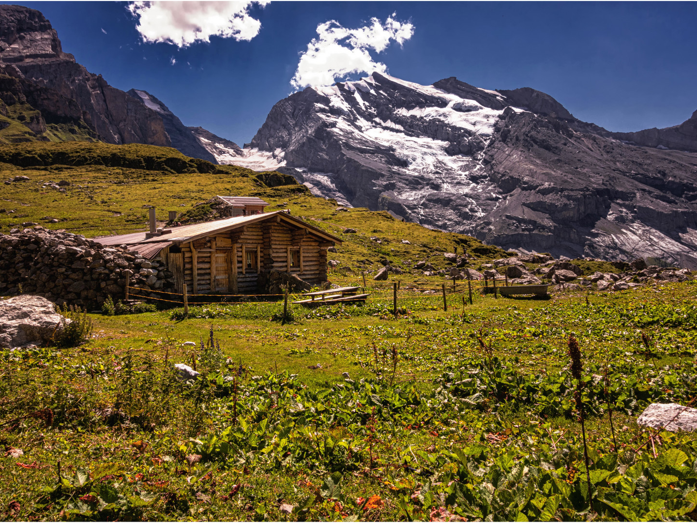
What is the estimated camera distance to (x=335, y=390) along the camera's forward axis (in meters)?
8.43

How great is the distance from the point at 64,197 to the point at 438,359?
285 feet

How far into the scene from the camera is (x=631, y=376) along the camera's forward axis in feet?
28.3

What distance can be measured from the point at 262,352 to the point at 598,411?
9298 millimetres

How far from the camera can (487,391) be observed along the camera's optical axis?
8516 mm

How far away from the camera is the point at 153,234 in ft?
92.4

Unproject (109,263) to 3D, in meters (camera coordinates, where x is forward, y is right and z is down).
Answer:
(19.78, -13.24, 0.10)

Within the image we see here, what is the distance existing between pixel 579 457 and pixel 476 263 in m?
48.1

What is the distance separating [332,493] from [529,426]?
171 inches

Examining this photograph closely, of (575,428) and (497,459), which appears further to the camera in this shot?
(575,428)

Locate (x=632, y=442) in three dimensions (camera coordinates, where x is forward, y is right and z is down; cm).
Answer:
(620, 461, 295)

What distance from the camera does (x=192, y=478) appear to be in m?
4.82

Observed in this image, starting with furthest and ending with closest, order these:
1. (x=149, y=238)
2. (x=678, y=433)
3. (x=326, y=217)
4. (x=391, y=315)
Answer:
(x=326, y=217), (x=149, y=238), (x=391, y=315), (x=678, y=433)

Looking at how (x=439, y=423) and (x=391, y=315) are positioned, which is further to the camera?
(x=391, y=315)

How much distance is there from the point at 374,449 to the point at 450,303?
1764cm

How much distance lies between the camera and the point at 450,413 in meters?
7.73

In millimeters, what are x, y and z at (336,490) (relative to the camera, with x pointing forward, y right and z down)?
(4793, -169, 2992)

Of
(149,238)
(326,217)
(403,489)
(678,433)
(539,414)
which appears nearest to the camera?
(403,489)

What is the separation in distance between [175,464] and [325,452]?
7.33ft

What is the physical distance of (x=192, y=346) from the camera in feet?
39.3

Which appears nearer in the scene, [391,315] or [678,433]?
[678,433]

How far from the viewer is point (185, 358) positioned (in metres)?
10.7

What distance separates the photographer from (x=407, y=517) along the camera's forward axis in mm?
4500
